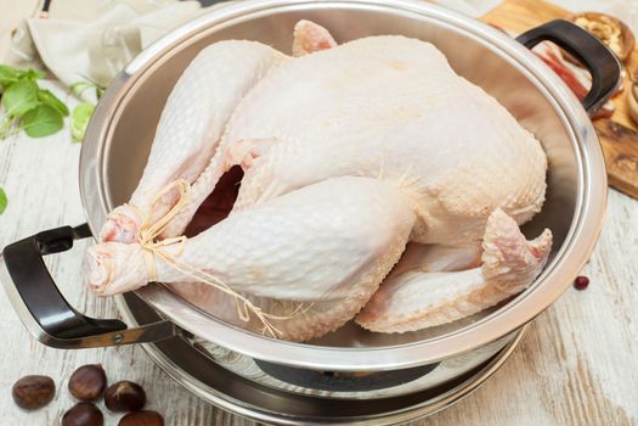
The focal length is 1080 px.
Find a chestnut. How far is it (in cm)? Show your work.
Pixel: (33, 392)
Edge pixels: (13, 396), (55, 387)
Size in the image = √((55 − 13)² + (396 − 387)²) = 43 px
Real size ≈ 3.3 cm
Depth = focal length × real size ÷ size in the image = 1080 × 3.3 ÷ 43 = 82.9 cm
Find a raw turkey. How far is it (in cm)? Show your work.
Pixel: (334, 189)
Edge pixels: (108, 218), (542, 185)
Size in the image = √((542 − 108)² + (218 − 185)²) = 435 px
Real size ≈ 31.5 cm
Depth = focal length × real size ÷ size in the image = 1080 × 31.5 ÷ 435 = 78.2 cm
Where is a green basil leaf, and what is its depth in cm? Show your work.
Pixel: (41, 121)
Edge pixels: (21, 124), (61, 117)
Size in the image = √((61 − 21)² + (124 − 117)²) = 41 px
Real size ≈ 3.9 cm
Depth = focal length × real size ÷ size in the image = 1080 × 3.9 ÷ 41 = 102.7 cm
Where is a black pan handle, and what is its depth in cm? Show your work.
Pixel: (585, 55)
Edge pixels: (545, 23), (615, 89)
Size in the image = √((615 − 545)² + (89 − 23)²) = 96 px
Real size ≈ 8.0 cm
Depth = focal length × real size ÷ size in the image = 1080 × 8.0 ÷ 96 = 90.0 cm
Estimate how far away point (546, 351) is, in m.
0.901
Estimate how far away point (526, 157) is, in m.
0.813
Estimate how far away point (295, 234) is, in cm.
72.2
